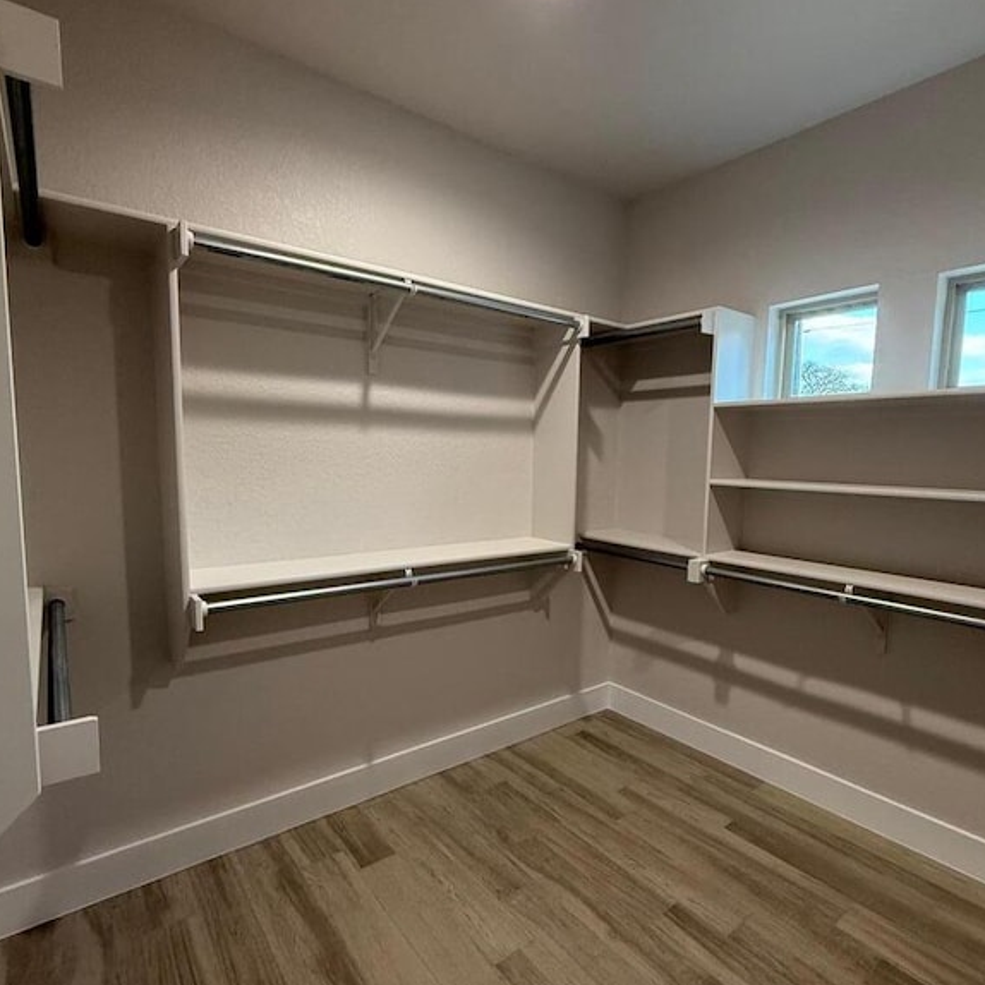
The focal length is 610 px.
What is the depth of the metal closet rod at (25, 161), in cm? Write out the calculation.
Opposite edges: (16, 77), (34, 247)
Physical size ≈ 35.9 cm
Size in the image = sqrt((34 - 16)^2 + (247 - 77)^2) = 171 px
Distance from the camera = focal length * physical size / size in the image = 610 * 35.9 / 171 = 128.1 cm
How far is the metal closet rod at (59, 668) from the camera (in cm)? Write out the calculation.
Opposite edges: (55, 597), (59, 723)
Physical size ≈ 26.0 cm
Size in the image = sqrt((59 - 55)^2 + (723 - 597)^2) = 126 px
Distance from the camera = focal length * physical size / size in the image = 610 * 26.0 / 126 = 125.9 cm
